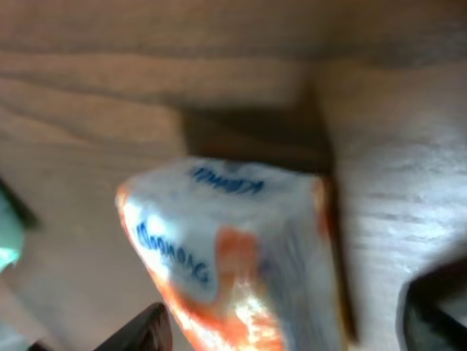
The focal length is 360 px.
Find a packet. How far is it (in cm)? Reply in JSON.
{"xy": [225, 221], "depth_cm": 7.5}
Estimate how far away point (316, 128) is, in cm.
8.1
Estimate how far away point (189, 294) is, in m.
0.085
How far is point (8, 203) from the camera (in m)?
0.239
